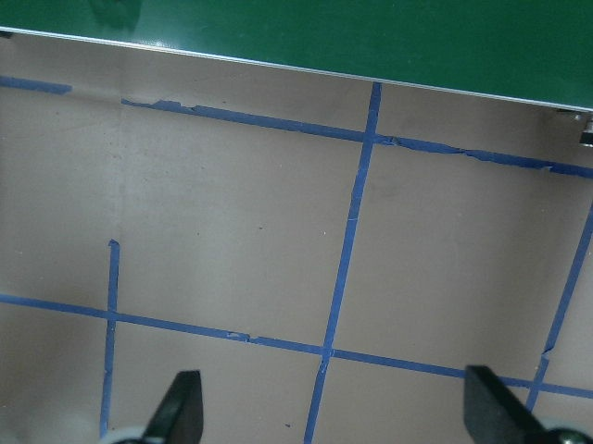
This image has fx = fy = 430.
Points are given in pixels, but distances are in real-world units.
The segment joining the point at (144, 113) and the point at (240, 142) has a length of 4.0 inches.
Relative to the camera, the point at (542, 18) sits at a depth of 13.0 inches.
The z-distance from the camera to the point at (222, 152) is 17.2 inches.
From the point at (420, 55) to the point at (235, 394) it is 16.0 inches.
